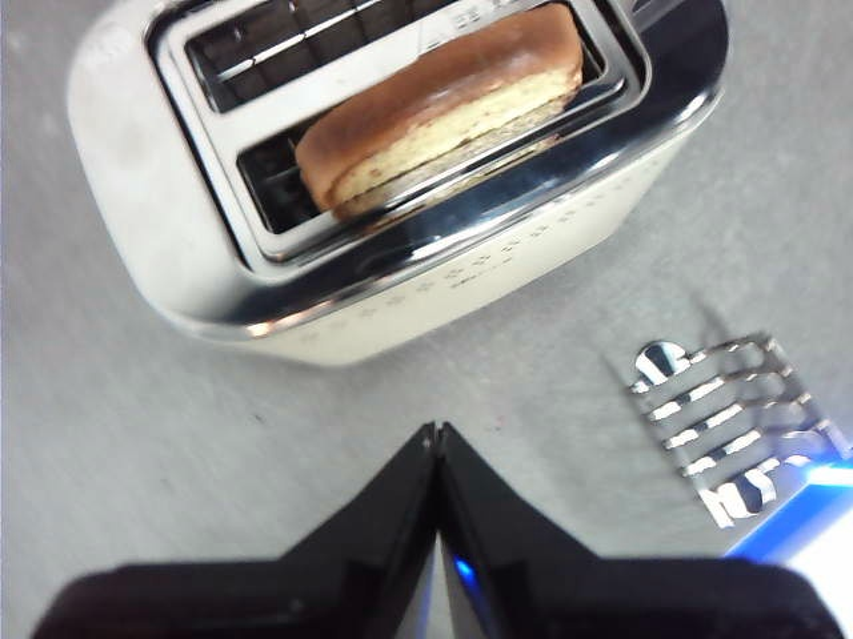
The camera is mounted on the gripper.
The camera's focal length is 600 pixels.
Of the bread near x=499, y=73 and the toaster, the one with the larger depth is the toaster.
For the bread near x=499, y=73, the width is 3.3 cm.
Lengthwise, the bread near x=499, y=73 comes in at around 10.0 cm.
